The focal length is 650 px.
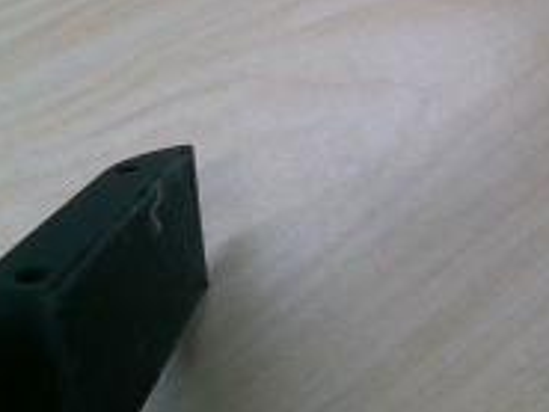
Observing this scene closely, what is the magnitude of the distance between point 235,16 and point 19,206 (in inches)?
2.02

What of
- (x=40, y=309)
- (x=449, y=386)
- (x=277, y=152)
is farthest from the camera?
(x=277, y=152)

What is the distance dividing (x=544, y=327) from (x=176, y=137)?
7.0cm

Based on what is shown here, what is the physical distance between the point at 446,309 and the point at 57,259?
0.182ft

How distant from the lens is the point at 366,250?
103mm

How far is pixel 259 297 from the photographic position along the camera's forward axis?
0.339 ft

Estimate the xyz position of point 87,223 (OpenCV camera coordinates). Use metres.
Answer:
(-0.019, 0.002, 0.075)

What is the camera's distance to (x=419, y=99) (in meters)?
0.11

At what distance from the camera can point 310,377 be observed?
9.7 cm

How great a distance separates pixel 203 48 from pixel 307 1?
22 mm

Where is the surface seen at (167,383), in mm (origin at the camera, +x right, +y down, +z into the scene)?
(-15, 26, 101)

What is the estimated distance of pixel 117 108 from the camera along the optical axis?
12.4 centimetres

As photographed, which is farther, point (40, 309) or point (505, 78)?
point (505, 78)

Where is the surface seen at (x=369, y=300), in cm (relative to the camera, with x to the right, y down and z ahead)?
(1.5, 1.5, 10.0)

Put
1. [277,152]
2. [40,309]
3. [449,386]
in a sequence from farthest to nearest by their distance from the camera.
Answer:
1. [277,152]
2. [449,386]
3. [40,309]

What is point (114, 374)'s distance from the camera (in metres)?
0.07

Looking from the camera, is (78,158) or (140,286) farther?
(78,158)

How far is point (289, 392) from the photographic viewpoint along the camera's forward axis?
0.10 metres

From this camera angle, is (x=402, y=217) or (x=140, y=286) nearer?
(x=140, y=286)

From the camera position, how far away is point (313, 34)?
123 millimetres

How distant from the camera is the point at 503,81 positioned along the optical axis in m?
0.11
